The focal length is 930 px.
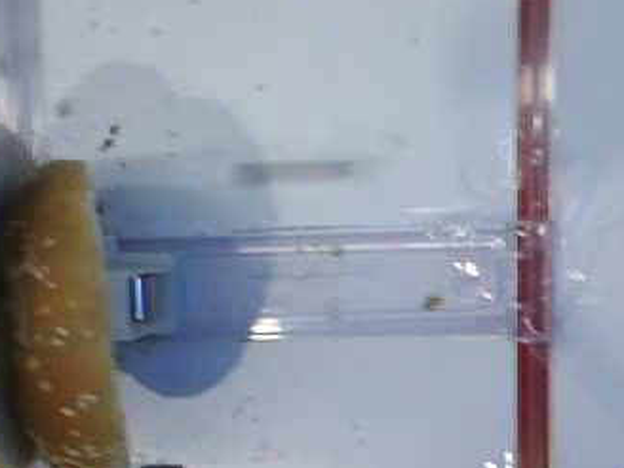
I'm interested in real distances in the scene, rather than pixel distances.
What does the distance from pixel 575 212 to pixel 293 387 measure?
10.7 centimetres

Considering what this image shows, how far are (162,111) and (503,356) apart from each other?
0.445 ft

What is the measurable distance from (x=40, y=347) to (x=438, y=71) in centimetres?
14.5

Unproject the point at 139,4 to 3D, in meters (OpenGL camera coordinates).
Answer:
(-0.054, 0.073, -0.310)

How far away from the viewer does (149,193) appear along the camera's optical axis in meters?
0.312

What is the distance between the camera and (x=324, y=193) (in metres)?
0.301

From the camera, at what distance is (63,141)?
1.039 ft

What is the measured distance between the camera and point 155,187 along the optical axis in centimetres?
31.1

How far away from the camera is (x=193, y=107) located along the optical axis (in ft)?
1.011

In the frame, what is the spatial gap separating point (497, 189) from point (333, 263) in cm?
5.8

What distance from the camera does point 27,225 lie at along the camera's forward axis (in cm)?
24.2

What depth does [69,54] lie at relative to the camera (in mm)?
315

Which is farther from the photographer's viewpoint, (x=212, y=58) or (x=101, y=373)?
(x=212, y=58)

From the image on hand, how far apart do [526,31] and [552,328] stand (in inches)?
3.67

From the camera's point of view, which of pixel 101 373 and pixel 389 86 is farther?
pixel 389 86

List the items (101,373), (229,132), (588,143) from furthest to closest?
(229,132) > (588,143) > (101,373)

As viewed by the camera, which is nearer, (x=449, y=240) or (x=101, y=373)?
(x=101, y=373)

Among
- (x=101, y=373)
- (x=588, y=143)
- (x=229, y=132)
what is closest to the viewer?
(x=101, y=373)

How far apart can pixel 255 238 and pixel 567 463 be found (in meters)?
0.124

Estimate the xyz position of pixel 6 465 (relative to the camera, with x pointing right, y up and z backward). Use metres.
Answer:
(-0.077, -0.059, -0.243)

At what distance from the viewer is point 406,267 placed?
0.972 ft

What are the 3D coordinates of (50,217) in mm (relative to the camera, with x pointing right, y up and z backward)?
(-65, 4, -240)

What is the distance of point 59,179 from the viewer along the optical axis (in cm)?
24.7
